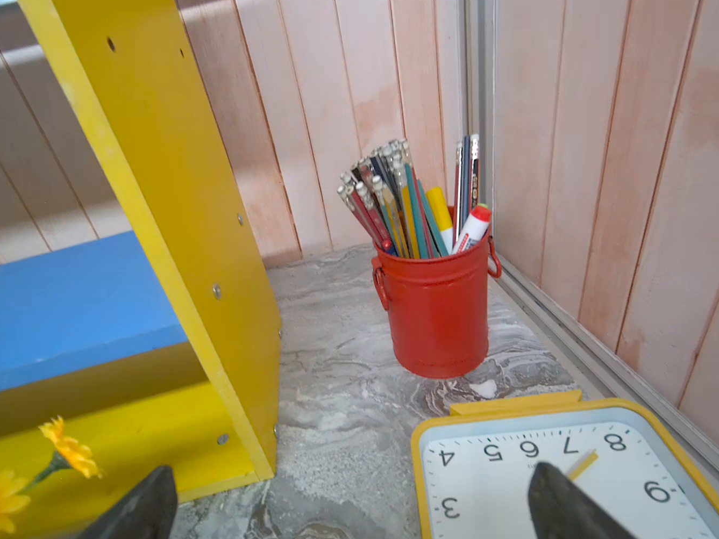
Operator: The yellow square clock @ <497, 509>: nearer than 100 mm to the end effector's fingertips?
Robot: No
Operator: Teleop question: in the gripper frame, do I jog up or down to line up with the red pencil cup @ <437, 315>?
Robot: You'd move down.
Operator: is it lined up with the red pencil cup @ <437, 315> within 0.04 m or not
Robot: No
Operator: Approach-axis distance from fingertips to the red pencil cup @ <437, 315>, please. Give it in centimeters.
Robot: I'd say 18.9 cm.
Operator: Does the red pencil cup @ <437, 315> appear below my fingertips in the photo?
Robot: No.
